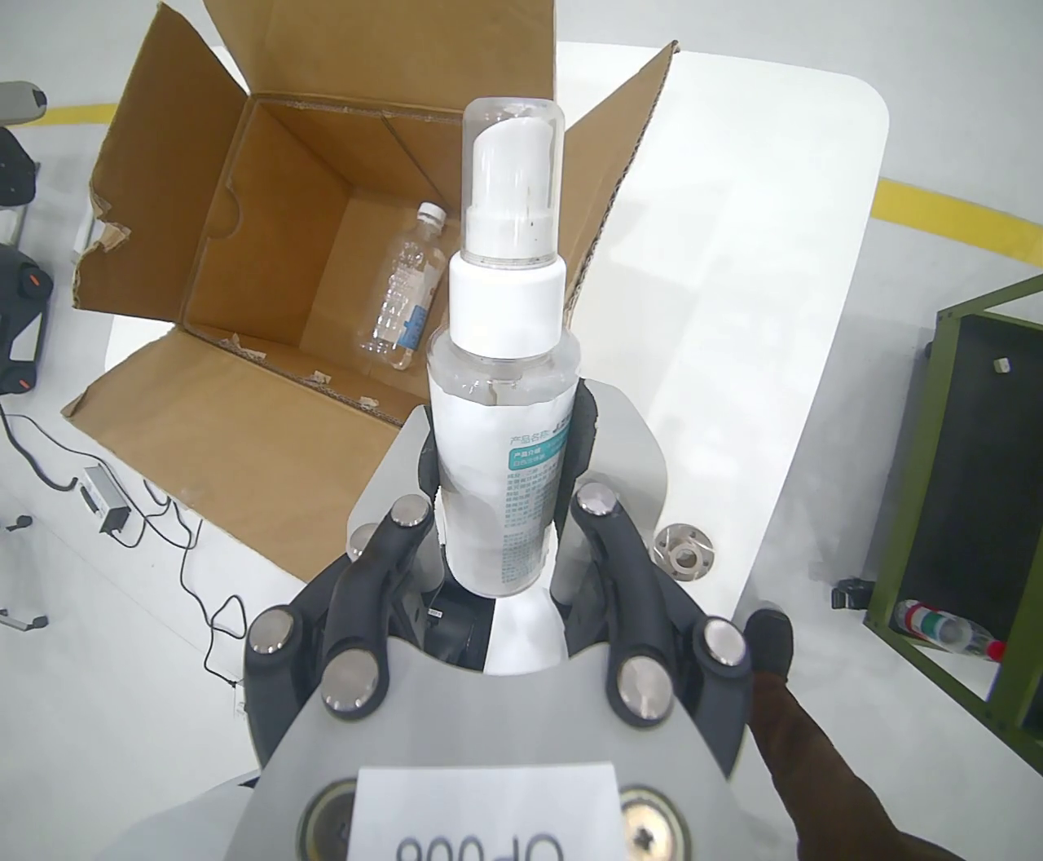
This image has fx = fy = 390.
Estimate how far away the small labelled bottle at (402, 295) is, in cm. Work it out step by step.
Real size ≈ 18.2 cm
Endpoints: (380, 361), (434, 204)
Apparent size = √((434 - 380)² + (361 - 204)²) = 166 px
Depth = focal length × real size / apparent size = 390 × 18.2 / 166 = 42.8 cm
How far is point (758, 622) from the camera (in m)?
0.889
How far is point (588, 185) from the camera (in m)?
0.202
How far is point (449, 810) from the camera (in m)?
0.047
